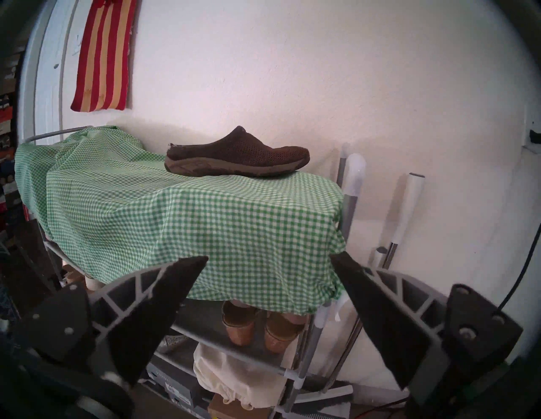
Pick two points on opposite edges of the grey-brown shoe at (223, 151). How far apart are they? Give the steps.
Physical size ≈ 24.5 cm
Endpoints: (167, 151), (308, 151)
Apparent size = 308 - 167 = 141 px
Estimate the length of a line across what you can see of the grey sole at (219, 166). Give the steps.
Physical size ≈ 23.6 cm
Endpoints: (165, 166), (302, 166)
Apparent size = 302 - 165 = 137 px
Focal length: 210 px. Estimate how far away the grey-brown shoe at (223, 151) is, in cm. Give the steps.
Depth = focal length × physical size / apparent size = 210 × 24.5 / 141 = 36.5 cm
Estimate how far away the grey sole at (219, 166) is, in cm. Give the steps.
Depth = focal length × physical size / apparent size = 210 × 23.6 / 137 = 36.2 cm
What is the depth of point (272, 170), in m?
0.343
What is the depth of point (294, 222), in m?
0.192
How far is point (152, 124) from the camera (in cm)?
60.3
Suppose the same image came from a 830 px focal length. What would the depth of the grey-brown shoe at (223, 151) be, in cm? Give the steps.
Depth = focal length × physical size / apparent size = 830 × 24.5 / 141 = 144.2 cm
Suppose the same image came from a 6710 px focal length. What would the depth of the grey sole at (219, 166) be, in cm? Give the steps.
Depth = focal length × physical size / apparent size = 6710 × 23.6 / 137 = 1155.9 cm
